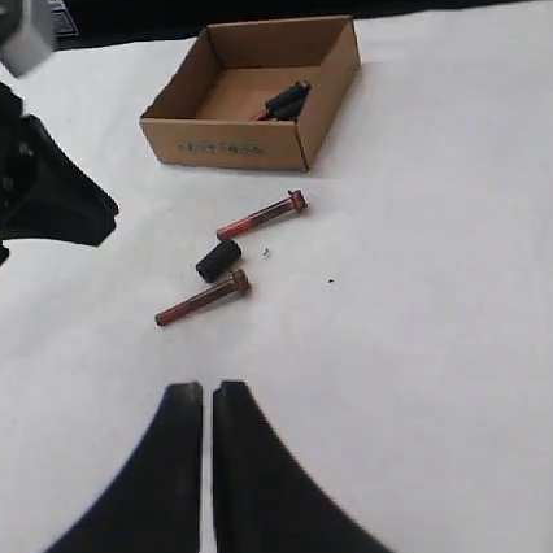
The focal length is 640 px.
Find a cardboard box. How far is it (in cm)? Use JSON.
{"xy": [229, 147], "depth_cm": 53.8}
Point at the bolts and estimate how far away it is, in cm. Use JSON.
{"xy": [203, 301], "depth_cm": 45.9}
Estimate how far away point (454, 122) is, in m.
0.506
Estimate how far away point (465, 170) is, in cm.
47.1
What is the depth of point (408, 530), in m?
0.325
